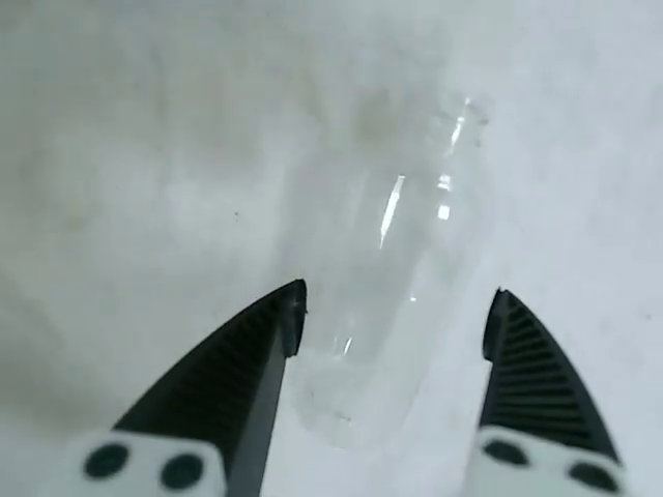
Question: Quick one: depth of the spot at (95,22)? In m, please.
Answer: 0.14 m

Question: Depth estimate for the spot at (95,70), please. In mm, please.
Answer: 147 mm

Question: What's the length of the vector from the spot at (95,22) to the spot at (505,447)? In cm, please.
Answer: 16 cm

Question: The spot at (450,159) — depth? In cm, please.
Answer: 15 cm

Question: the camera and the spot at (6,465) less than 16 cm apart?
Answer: Nope

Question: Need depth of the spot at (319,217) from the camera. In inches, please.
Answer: 6 in

